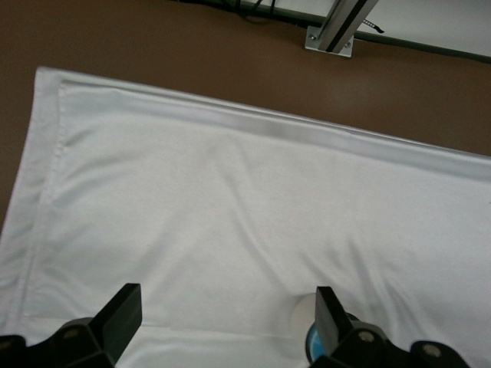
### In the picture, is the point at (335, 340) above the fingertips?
No.

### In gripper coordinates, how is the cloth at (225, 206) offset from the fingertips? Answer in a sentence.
Along the gripper's own axes, the cloth is offset from the fingertips by 2.4 centimetres left, 0.6 centimetres up and 29.9 centimetres forward.

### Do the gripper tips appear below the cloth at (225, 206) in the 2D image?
Yes.

